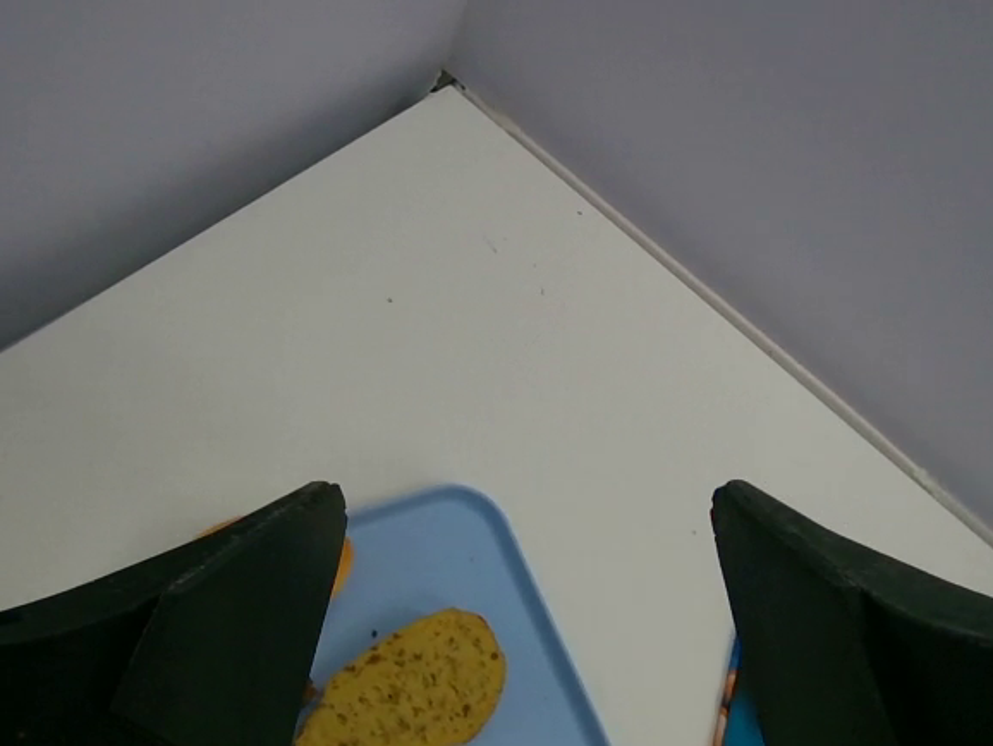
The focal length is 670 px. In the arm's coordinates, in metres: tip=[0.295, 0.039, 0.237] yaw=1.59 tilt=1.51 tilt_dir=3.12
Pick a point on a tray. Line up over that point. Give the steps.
Tray: at (437, 549)
Going straight down, the gripper lands at: (312, 701)
Error right in the picture ≈ 0.052 m
Error up in the picture ≈ 0.085 m
Picture right, in the arm's axes = (cos(yaw), sin(yaw)) = (cos(1.59), sin(1.59)) = (-0.019, 1.000)
Picture up, in the arm's axes = (-sin(yaw), cos(yaw)) = (-1.000, -0.019)
Move = error right * picture right + error up * picture up = 0.052 * (-0.019, 1.000) + 0.085 * (-1.000, -0.019) = (-0.086, 0.050) m
New position = tip + move = (0.295, 0.039) + (-0.086, 0.050) = (0.209, 0.089) m
Distance to move = sqrt((-0.086)^2 + 0.050^2) = 0.099 m
Already lined up (within 0.02 m)? 0.099 >= 0.02, so no
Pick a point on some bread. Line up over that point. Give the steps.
Bread: at (421, 691)
Going straight down, the gripper lands at: (312, 701)
Error right in the picture ≈ 0.045 m
Error up in the picture ≈ 0.004 m
Picture right, in the arm's axes = (cos(yaw), sin(yaw)) = (cos(1.59), sin(1.59)) = (-0.019, 1.000)
Picture up, in the arm's axes = (-sin(yaw), cos(yaw)) = (-1.000, -0.019)
Move = error right * picture right + error up * picture up = 0.045 * (-0.019, 1.000) + 0.004 * (-1.000, -0.019) = (-0.005, 0.045) m
New position = tip + move = (0.295, 0.039) + (-0.005, 0.045) = (0.290, 0.084) m
Distance to move = sqrt((-0.005)^2 + 0.045^2) = 0.045 m
Already lined up (within 0.02 m)? 0.045 >= 0.02, so no
